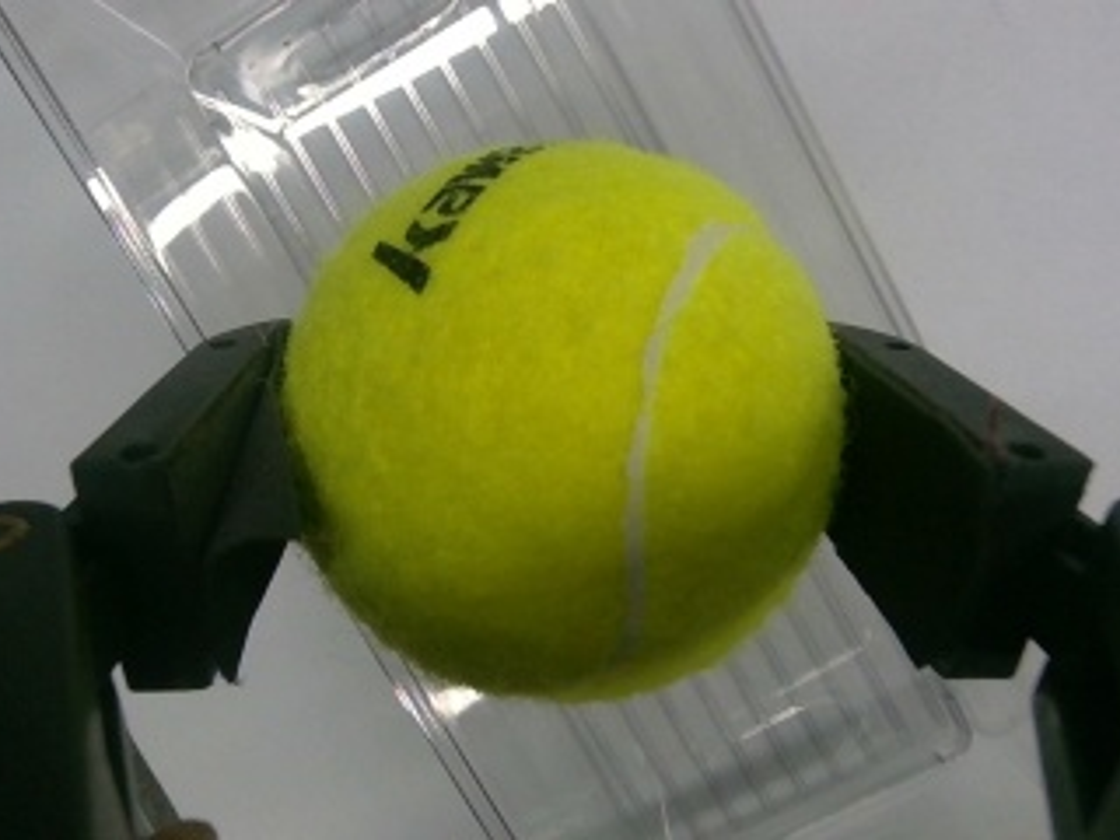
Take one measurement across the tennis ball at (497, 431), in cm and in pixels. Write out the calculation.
Actual size ≈ 5.6 cm
Endpoints: (301, 462), (837, 380)
Apparent size = √((837 - 301)² + (462 - 380)²) = 542 px
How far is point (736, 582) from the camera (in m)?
0.07
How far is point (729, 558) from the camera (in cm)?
7.3
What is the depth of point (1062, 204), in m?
0.18
